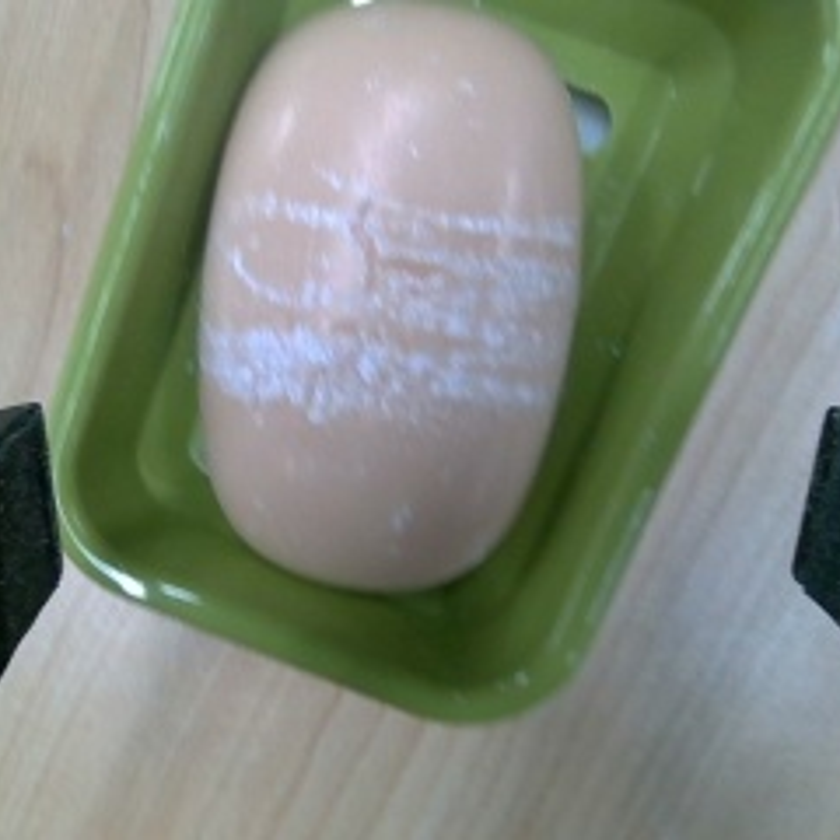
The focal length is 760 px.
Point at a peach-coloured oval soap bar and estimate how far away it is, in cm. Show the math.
Position in the image: (390, 274)
Edge pixels: (204, 271), (572, 320)
Size in pixels = sqrt((572 - 204)^2 + (320 - 271)^2) = 371 px
Actual size ≈ 5.4 cm
Depth = focal length * actual size / size in pixels = 760 * 5.4 / 371 = 11.1 cm
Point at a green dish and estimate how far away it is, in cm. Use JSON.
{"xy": [719, 75], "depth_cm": 11.9}
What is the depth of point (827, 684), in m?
0.148
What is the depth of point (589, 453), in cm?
12.4
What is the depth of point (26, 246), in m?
0.149
